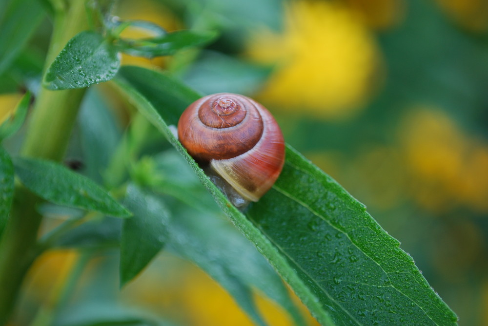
Q: Give me the width of the green leaf at (65,186), please.
A: ~0.2 inches.
Q: I'm curious how long the snail shell is.
A: ~0.8 inches.
Q: I'd like to know the distance between the snail shell at (235,141) and the green leaf at (65,186).
A: ~1.3 inches.
Q: What distance separates the snail shell from the camera?
A: ~4.8 inches.
